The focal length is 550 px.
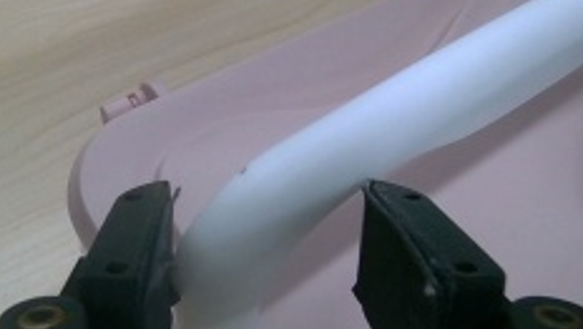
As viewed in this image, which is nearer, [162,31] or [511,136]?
[511,136]

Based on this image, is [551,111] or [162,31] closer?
[551,111]

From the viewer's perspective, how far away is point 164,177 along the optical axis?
0.505 ft

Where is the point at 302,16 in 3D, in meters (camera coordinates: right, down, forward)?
(0.006, -0.103, 0.390)

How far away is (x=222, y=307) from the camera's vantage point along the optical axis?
101 mm

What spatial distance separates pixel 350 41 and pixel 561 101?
9.0 centimetres

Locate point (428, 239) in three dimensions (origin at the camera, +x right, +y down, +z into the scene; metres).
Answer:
(0.020, 0.011, 0.083)

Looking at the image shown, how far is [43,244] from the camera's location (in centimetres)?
27.5

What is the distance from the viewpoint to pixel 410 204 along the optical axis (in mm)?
94

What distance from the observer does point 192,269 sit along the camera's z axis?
3.73 inches

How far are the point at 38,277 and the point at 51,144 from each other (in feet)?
0.249

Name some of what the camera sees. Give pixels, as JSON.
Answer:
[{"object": "white handle", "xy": [438, 89]}]

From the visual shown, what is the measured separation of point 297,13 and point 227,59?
6.7cm

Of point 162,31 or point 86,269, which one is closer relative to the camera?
point 86,269

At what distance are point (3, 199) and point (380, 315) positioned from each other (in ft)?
0.815

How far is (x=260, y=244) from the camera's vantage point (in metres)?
0.095

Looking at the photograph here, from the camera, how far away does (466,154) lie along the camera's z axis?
0.657ft

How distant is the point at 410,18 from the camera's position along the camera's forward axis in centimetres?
20.5
